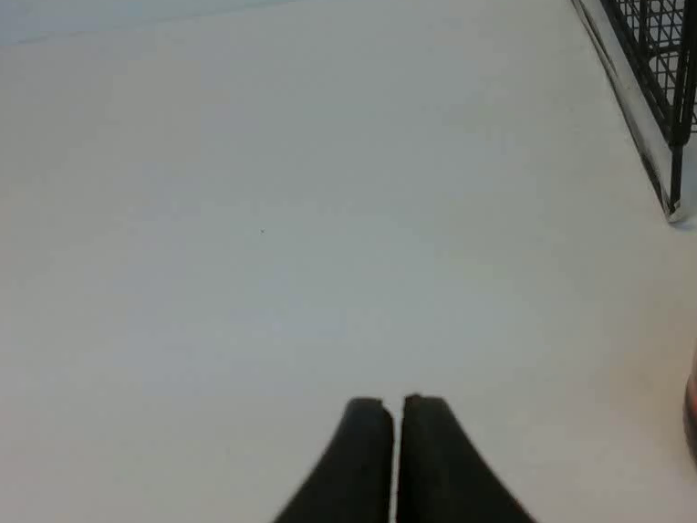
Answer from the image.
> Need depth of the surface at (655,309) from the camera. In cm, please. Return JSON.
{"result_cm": 30.7}
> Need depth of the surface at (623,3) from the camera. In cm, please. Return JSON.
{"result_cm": 45.4}
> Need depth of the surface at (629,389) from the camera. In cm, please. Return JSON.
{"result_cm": 28.4}
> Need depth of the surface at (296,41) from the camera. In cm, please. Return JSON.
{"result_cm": 51.8}
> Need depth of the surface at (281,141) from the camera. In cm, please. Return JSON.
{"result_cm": 43.5}
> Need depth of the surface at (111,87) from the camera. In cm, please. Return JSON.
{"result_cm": 51.0}
